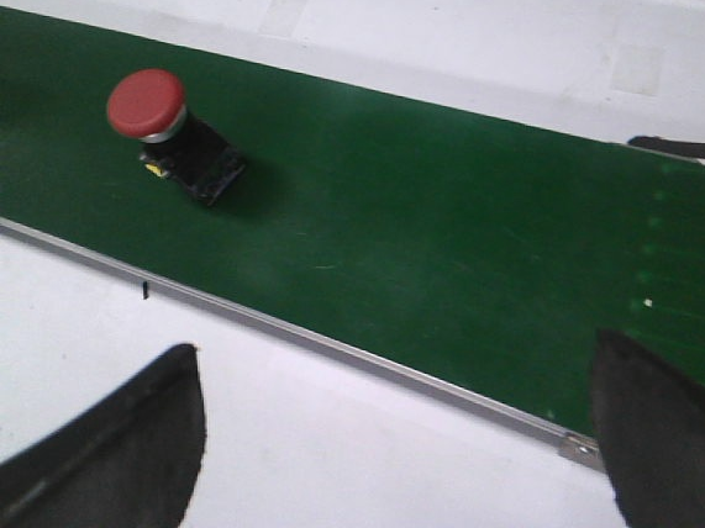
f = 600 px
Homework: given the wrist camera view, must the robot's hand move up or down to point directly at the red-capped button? Up
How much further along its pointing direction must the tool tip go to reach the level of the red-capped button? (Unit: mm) 194 mm
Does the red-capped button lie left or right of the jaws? Left
